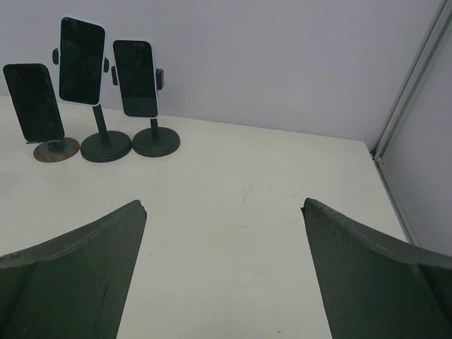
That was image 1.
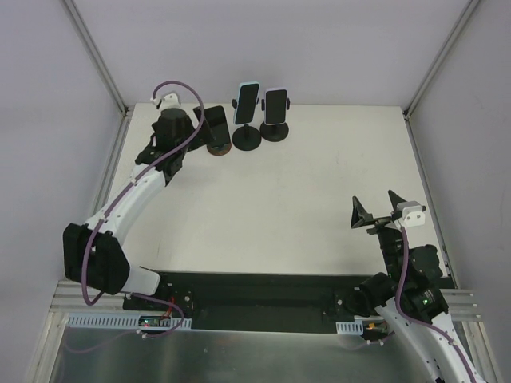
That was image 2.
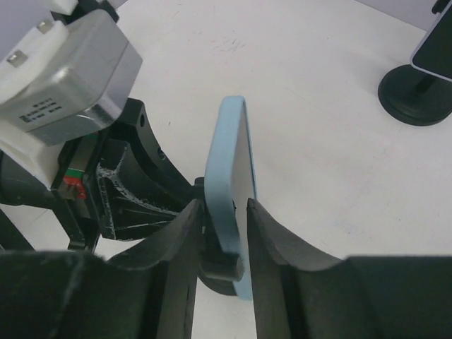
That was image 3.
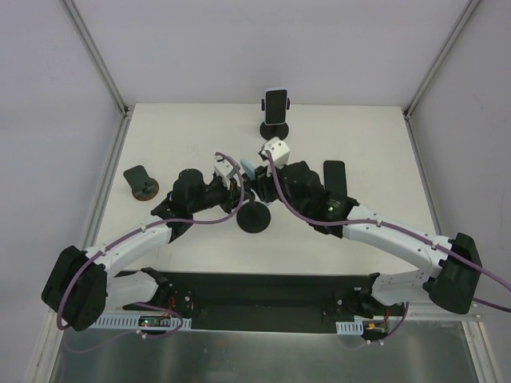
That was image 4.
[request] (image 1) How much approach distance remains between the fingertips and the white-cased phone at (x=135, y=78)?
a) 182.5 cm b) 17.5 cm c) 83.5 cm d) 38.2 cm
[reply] d) 38.2 cm
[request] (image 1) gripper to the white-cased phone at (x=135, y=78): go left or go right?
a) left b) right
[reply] a) left
